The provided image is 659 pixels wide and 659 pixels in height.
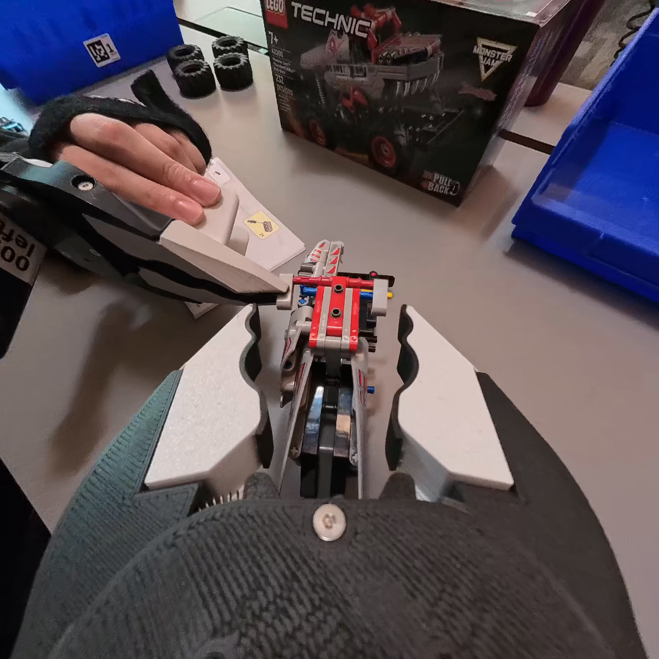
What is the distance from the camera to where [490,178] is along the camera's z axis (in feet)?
1.059

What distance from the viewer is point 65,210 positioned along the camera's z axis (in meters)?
0.134

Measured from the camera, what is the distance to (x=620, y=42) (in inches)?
38.36

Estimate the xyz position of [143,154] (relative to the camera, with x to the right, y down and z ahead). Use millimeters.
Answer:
(-97, -92, 145)

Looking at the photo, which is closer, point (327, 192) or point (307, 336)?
point (307, 336)

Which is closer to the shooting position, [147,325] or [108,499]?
[108,499]

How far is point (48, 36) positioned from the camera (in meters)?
0.383

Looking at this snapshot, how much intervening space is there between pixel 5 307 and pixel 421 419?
225 millimetres

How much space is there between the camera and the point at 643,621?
156 millimetres

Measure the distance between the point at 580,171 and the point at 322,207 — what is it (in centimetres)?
30.2

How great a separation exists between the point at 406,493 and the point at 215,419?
1.95 inches

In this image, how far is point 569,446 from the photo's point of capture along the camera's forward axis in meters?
0.197

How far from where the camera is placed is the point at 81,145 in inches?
5.69

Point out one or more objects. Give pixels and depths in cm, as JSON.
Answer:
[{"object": "red axle", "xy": [319, 281], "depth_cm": 15.9}, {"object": "white instruction booklet", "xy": [274, 239], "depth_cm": 29.1}, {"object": "half-built truck", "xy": [333, 321], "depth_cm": 14.5}, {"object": "blue bin", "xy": [599, 199], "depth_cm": 29.9}, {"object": "small grey beam", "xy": [285, 298], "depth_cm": 15.7}]

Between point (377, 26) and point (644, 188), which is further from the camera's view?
point (644, 188)

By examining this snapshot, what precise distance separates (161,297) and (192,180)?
5.86 inches

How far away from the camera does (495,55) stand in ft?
0.657

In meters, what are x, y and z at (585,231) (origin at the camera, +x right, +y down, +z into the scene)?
(0.207, -0.079, 0.224)
